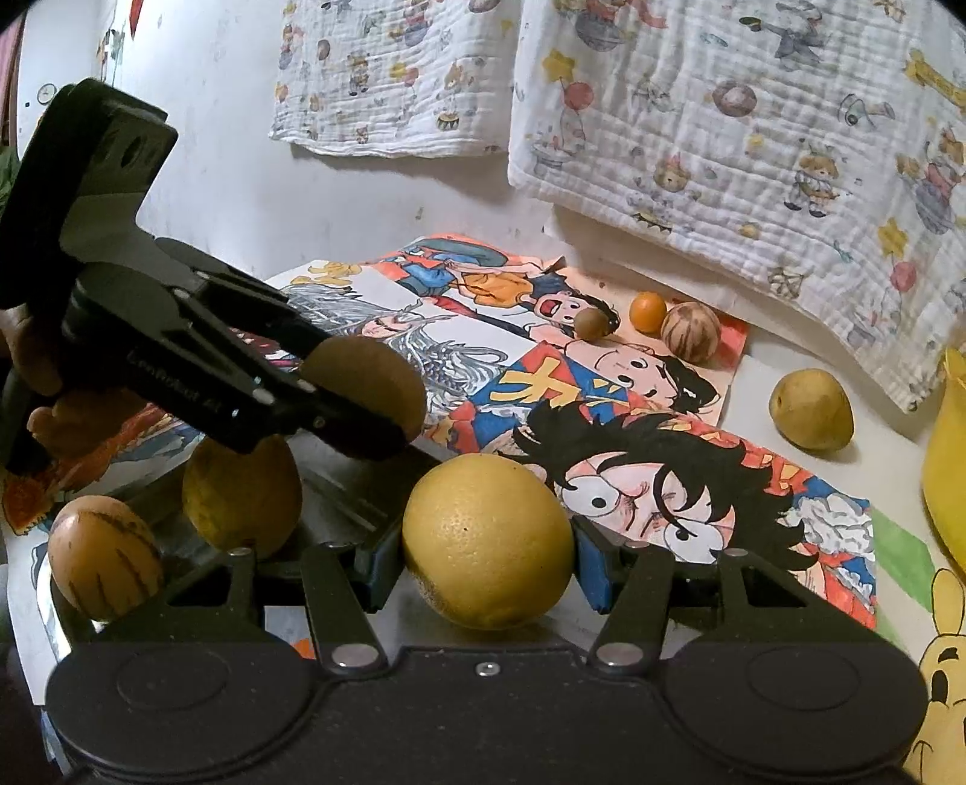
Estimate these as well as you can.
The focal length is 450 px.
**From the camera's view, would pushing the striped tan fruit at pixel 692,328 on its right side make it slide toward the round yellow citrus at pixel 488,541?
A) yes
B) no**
A

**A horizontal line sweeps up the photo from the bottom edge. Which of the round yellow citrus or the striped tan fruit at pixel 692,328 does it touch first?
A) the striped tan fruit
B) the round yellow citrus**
B

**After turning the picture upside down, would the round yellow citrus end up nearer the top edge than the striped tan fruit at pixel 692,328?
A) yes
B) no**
A

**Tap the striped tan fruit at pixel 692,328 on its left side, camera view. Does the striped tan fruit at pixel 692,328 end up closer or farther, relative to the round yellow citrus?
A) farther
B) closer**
A

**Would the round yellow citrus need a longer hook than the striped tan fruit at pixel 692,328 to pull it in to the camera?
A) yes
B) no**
B

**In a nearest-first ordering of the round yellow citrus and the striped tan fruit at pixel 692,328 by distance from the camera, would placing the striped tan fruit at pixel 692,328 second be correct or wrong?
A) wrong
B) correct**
B

